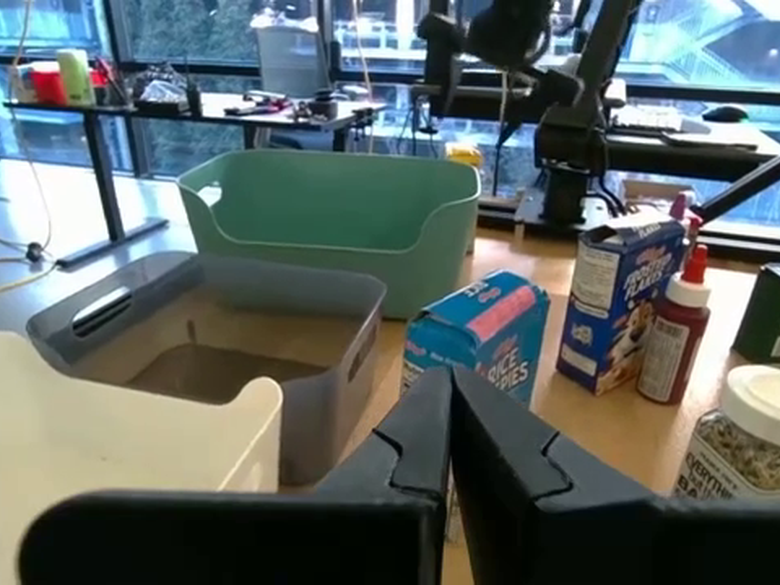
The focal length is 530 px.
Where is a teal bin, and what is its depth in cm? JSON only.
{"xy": [368, 213], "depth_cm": 60.6}
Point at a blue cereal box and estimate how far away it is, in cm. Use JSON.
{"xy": [631, 251], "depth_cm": 35.2}
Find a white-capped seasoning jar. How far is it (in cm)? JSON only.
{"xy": [758, 457], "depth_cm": 22.1}
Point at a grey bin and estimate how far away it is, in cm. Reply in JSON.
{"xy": [190, 324], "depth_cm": 43.7}
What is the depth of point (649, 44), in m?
2.964
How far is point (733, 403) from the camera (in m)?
0.226
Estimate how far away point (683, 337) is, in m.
0.367
